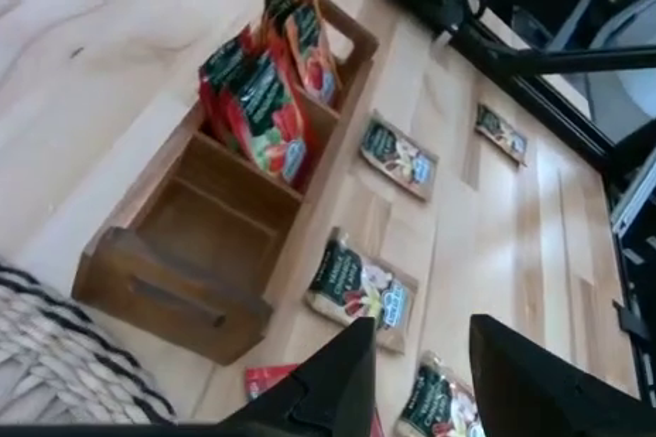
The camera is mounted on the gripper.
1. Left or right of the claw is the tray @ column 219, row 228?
left
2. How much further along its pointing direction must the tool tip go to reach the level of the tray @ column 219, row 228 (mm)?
149
